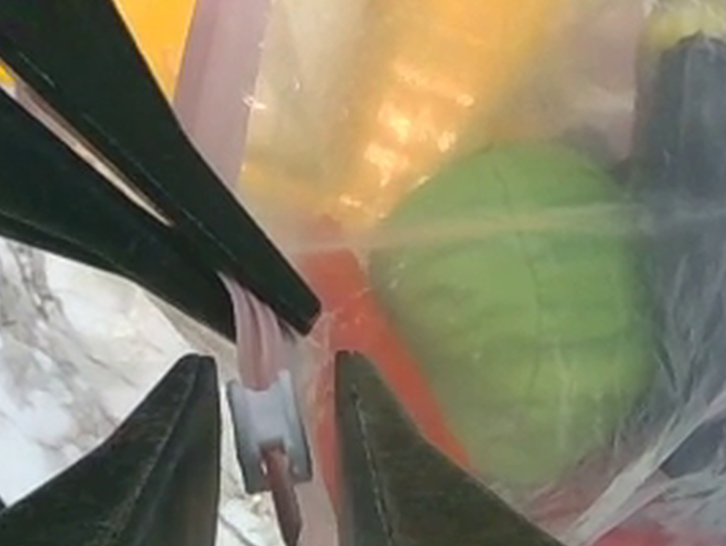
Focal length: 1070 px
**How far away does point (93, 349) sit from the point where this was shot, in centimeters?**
Roughly 48.7cm.

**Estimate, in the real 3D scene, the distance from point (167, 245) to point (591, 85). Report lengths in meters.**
Roughly 0.162m.

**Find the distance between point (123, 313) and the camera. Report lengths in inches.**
Roughly 19.1in.

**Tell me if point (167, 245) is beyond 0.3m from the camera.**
No.

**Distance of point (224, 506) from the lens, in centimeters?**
Roughly 45.9cm.

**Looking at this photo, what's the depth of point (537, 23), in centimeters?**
Roughly 27.4cm.

